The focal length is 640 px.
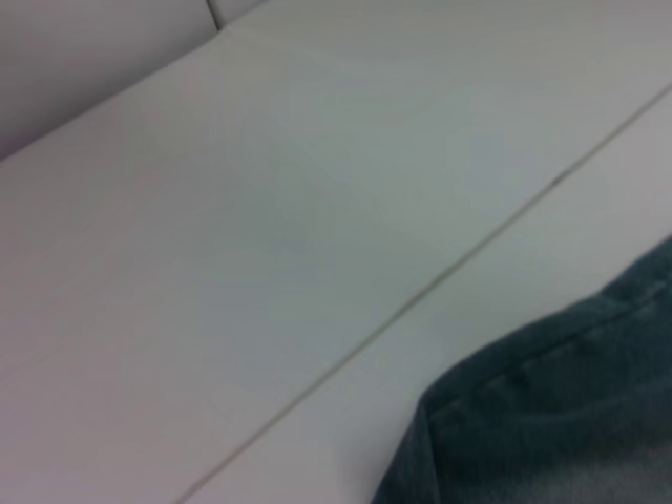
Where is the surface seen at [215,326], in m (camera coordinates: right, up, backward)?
(-0.072, -0.045, -0.410)

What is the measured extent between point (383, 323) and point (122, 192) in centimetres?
33.1

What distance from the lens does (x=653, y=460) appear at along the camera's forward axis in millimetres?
257

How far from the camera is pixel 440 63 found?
23.26 inches

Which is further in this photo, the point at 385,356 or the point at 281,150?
the point at 281,150

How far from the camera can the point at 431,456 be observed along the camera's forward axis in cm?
26.6

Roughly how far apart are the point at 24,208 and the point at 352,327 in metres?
0.41

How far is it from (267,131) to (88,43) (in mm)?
310

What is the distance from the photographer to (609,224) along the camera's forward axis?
370 millimetres

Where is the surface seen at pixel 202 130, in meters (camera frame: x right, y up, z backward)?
(-0.127, 0.125, -0.640)

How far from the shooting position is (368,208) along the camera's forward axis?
456mm

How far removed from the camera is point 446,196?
437 mm

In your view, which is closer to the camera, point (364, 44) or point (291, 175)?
point (291, 175)

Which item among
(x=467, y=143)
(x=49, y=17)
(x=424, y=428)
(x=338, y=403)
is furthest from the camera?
(x=49, y=17)

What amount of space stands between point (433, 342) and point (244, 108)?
391 mm

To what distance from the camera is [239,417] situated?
13.65 inches

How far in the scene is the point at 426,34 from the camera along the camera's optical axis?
648mm

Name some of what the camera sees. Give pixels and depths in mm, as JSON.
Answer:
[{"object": "shorts", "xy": [557, 420], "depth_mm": 273}]
